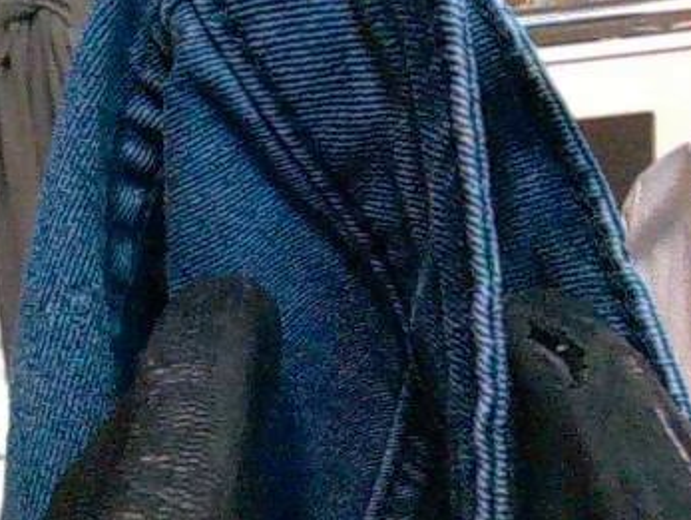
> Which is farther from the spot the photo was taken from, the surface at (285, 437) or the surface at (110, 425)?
Of the pair the surface at (285, 437) and the surface at (110, 425), the one farther out is the surface at (285, 437).
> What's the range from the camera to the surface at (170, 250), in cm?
Measured from the camera, the surface at (170, 250) is 11.2cm away.
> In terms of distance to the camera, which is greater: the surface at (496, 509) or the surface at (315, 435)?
Depth comparison of the surface at (496, 509) and the surface at (315, 435): the farther is the surface at (315, 435).
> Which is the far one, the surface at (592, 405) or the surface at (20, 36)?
Comparing the surface at (20, 36) and the surface at (592, 405), the more distant object is the surface at (20, 36).
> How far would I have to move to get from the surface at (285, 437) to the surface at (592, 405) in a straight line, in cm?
Measured in 3D, the distance from the surface at (285, 437) to the surface at (592, 405) is 4.9cm.
